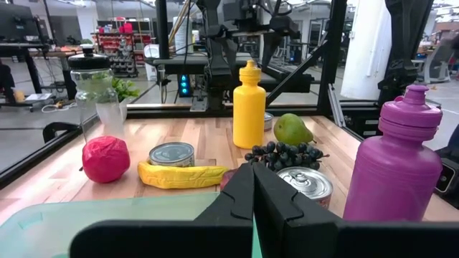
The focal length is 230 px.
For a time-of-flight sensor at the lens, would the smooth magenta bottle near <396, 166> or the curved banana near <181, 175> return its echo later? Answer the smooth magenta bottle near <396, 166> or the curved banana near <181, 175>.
The curved banana.
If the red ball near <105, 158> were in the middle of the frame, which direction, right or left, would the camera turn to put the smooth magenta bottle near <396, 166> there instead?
Right.
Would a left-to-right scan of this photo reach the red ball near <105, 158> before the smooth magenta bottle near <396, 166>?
Yes.
